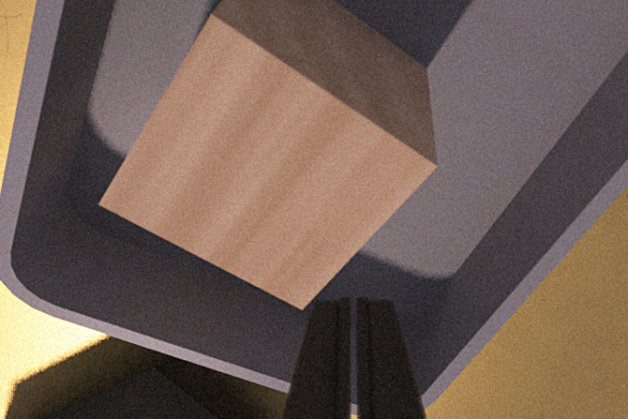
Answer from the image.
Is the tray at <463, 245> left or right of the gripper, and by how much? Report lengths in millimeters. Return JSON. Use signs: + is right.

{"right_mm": 38}

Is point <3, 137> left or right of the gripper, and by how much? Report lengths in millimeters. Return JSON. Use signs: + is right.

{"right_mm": -114}

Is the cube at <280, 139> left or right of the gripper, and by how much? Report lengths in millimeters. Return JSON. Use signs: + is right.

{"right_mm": -15}

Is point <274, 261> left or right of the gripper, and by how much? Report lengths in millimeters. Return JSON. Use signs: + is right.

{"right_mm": -20}

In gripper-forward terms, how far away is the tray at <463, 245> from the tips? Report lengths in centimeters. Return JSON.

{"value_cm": 8.6}

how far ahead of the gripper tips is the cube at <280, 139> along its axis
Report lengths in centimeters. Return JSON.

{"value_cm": 3.4}

